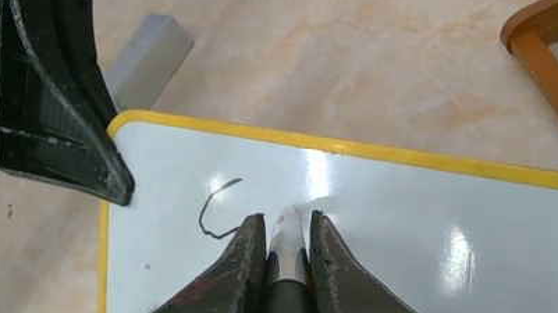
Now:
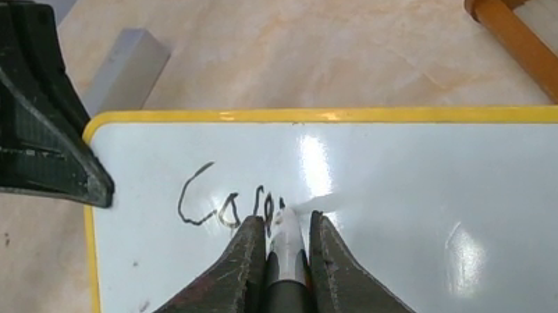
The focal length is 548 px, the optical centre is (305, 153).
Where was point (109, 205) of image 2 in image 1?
[127, 203]
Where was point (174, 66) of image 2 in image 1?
[196, 56]
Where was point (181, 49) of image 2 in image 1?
[205, 40]
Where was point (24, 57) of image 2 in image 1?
[59, 45]
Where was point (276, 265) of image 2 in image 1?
on the gripper
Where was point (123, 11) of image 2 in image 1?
out of view
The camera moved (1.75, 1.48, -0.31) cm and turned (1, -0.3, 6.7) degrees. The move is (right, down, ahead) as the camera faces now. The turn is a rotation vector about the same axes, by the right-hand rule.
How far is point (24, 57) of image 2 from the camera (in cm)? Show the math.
In image 1: (59, 45)
Lens distortion: small
Without the rotation = (59, 45) rotated by (-1, 0.3, -6.7) degrees = (53, 84)
Shift in x = 53 − 24 = 29 px
Pixels from centre = 53 − 305 = -252 px
Depth = (focal length × move right − pixels from centre × move ahead) / shift = (548 × 1.75 − (-252) × (-0.31)) / 29 = (959 − 78.12) / 29 = 880.88 / 29 = 30.4 cm
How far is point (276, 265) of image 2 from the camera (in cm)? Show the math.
In image 1: it moves with the camera, so can't triangulate
Depth by eye ≈ 12.2 cm
